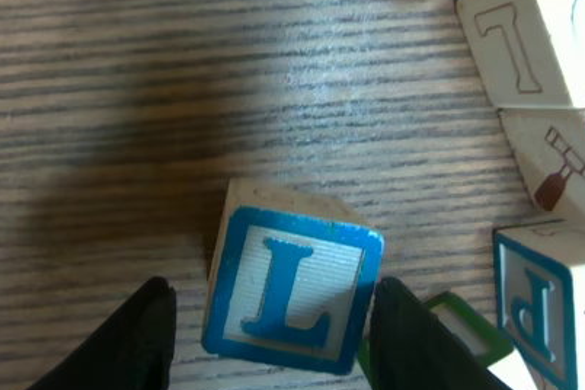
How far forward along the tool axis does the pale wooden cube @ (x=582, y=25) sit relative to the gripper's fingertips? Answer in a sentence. The forward offset of the pale wooden cube @ (x=582, y=25) from the gripper's fingertips along the tool axis is 0.7 in.
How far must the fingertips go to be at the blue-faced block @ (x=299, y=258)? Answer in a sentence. Measured at the fingertips, my distance to the blue-faced block @ (x=299, y=258) is 0.6 in.
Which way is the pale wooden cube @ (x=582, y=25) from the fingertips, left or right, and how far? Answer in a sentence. Relative to the jaws, the side-to-side position of the pale wooden cube @ (x=582, y=25) is 2.4 in right.
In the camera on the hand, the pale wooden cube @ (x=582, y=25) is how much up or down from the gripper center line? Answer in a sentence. The up/down offset of the pale wooden cube @ (x=582, y=25) from the tool axis, in the gripper frame, is 2.1 in up.
